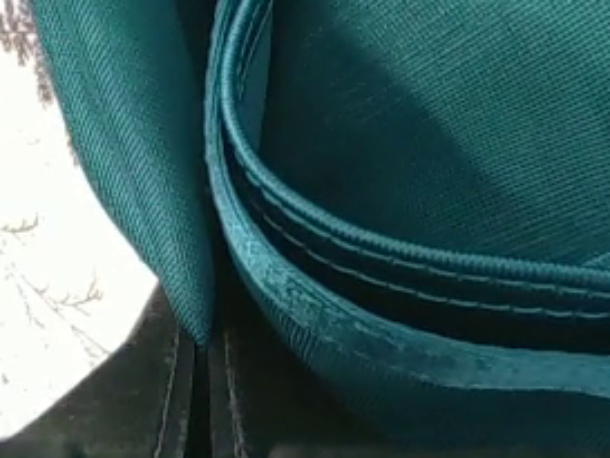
Measured point to point, the surface at (124, 59) and the surface at (342, 244) are 4 centimetres apart.
The picture puts the surface at (423, 233) at a depth of 12 centimetres.
Between the surface at (36, 215) and the surface at (521, 412), the one that comes first in depth is the surface at (521, 412).
Relative to the surface at (342, 244), the surface at (72, 202) is further back by 8 centimetres.
From the look of it, the surface at (124, 59) is 11 centimetres from the camera.
The camera's distance to the surface at (119, 50) comes out to 11 centimetres.
